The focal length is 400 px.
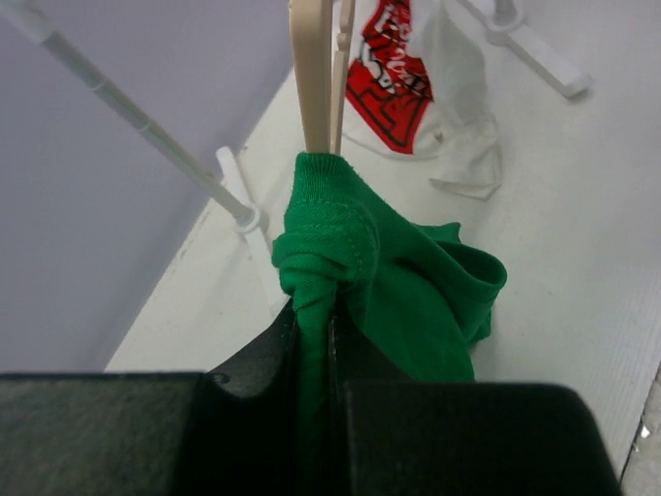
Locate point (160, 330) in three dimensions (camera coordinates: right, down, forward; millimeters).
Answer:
(-301, 135, 683)

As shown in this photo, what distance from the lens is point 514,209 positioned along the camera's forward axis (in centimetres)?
52.2

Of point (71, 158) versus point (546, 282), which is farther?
point (71, 158)

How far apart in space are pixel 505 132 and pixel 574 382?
341 mm

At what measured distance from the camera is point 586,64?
561mm

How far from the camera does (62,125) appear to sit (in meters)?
0.569

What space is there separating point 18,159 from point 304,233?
61.5 centimetres

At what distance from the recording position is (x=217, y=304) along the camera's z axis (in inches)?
25.84

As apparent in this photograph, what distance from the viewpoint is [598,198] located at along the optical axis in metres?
0.484

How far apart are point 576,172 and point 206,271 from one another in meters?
0.579

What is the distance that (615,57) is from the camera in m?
0.547

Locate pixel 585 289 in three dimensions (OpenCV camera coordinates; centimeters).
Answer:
(28.1, 4.4, 45.2)

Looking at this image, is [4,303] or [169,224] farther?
[169,224]

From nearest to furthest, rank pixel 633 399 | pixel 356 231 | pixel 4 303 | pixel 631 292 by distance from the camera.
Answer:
pixel 356 231, pixel 633 399, pixel 631 292, pixel 4 303

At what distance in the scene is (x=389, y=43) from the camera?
0.661 m

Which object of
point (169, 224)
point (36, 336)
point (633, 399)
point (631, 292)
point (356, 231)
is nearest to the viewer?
point (356, 231)

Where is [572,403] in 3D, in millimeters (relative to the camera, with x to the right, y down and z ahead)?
(21, 13, 35)

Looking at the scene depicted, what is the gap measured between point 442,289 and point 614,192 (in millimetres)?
385

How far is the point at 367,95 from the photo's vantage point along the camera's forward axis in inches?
26.23

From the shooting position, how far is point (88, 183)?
61.9 cm

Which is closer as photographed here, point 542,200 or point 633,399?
point 633,399

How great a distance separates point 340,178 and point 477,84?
0.378 metres

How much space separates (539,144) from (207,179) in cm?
46.1
